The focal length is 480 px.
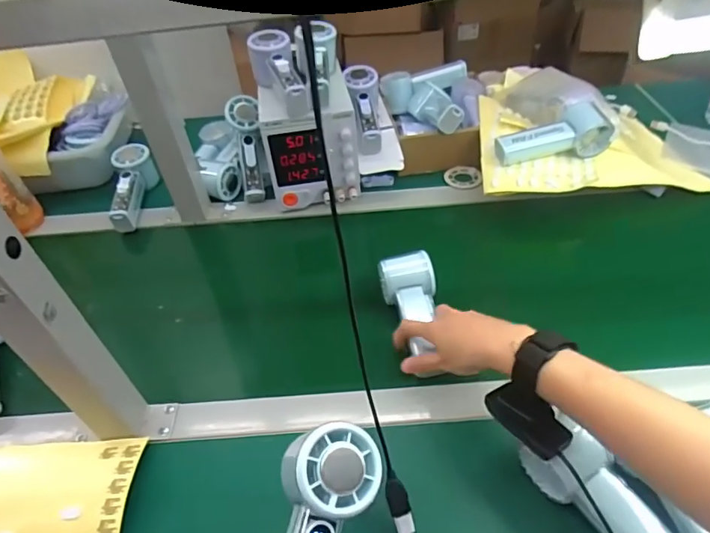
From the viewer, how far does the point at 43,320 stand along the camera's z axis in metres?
0.365

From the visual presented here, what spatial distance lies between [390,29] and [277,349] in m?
2.209

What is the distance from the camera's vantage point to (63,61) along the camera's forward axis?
0.941m

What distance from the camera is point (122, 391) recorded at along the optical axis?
470mm

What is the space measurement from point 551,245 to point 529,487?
1.532 ft

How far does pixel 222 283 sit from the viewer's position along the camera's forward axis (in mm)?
854

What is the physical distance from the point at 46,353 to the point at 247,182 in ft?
1.362

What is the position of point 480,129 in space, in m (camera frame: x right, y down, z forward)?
(0.194, -0.210, 0.742)

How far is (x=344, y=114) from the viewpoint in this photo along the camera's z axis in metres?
0.648

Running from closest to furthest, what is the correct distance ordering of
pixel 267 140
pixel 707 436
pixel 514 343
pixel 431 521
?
pixel 707 436
pixel 514 343
pixel 431 521
pixel 267 140

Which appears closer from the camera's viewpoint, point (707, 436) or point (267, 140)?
point (707, 436)

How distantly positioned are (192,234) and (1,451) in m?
0.387

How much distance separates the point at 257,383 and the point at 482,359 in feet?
1.963

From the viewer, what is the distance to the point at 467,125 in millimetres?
796

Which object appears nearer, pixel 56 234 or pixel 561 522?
pixel 561 522

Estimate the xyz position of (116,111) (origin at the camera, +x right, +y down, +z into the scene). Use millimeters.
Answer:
(-418, -271, 861)

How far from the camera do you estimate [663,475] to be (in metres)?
0.296

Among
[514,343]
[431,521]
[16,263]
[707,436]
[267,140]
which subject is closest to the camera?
[707,436]

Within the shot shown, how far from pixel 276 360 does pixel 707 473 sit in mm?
713

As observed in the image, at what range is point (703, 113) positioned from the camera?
2.934 feet

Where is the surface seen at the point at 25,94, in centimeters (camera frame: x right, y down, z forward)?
(-57.2, -29.8, 85.6)

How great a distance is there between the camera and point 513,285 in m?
0.824

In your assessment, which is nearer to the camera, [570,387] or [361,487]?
[361,487]
